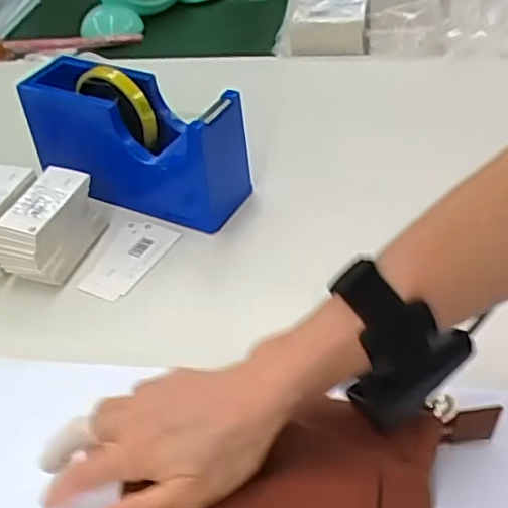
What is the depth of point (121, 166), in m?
0.519
